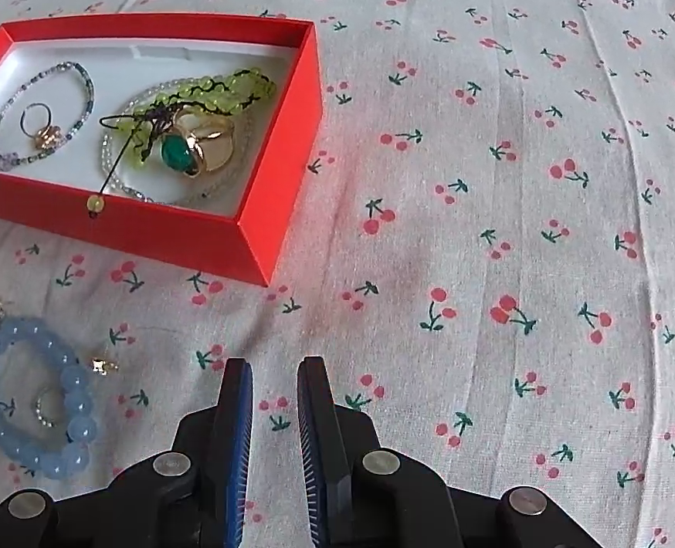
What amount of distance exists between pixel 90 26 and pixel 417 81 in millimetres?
159

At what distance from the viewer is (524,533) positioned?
0.063 m

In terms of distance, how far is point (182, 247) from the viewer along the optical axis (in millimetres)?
164

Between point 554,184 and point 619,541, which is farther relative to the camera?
point 554,184

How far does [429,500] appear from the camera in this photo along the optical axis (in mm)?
71

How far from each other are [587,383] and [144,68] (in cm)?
22.4

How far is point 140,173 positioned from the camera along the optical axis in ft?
0.550

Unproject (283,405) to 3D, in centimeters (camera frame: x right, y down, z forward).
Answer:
(-1.8, 4.6, 16.1)

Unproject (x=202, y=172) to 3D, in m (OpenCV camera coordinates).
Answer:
(-0.048, -0.037, 0.164)

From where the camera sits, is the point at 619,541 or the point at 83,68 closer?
the point at 619,541

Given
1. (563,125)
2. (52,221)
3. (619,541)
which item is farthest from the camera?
(563,125)

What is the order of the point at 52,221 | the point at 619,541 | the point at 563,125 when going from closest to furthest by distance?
the point at 619,541, the point at 52,221, the point at 563,125

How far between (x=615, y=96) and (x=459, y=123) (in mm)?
97

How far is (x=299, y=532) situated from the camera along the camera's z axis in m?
0.142

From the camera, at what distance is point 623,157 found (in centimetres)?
19.2

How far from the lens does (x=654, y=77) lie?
0.719 feet

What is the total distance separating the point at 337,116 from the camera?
0.704 feet

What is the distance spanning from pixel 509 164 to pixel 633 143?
7.2 cm

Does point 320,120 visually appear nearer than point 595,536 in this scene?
No

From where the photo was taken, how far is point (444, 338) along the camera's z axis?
0.167 m

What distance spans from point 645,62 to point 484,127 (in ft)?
0.448

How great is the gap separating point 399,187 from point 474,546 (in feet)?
0.498

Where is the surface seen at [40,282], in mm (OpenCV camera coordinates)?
(-133, 5, 184)
